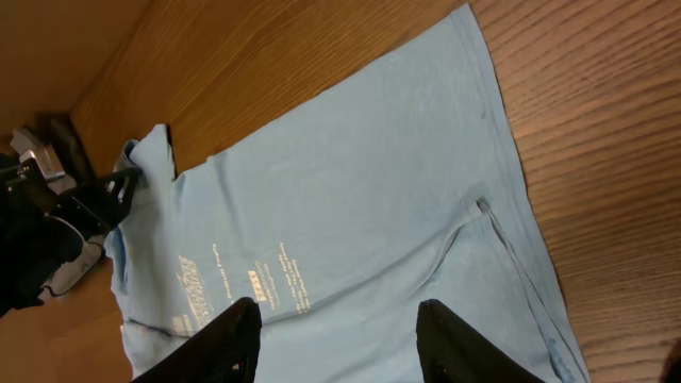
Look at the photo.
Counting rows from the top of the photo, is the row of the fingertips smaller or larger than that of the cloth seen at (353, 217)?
larger
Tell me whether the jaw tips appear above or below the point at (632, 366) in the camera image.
above
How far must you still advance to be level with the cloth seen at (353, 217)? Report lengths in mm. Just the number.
235
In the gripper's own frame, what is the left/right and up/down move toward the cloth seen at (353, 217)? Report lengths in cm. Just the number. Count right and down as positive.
(+1.5, +9.9)
